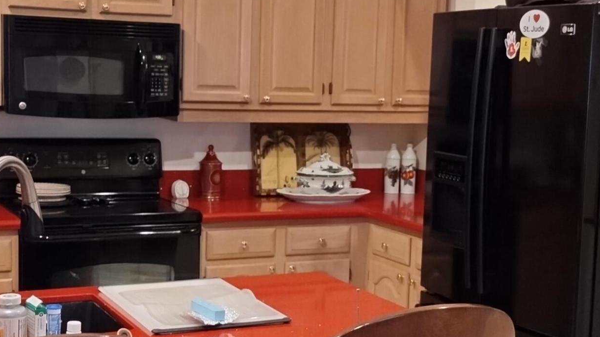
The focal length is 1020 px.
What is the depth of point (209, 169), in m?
4.856
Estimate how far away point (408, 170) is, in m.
5.372
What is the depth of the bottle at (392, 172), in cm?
545.3
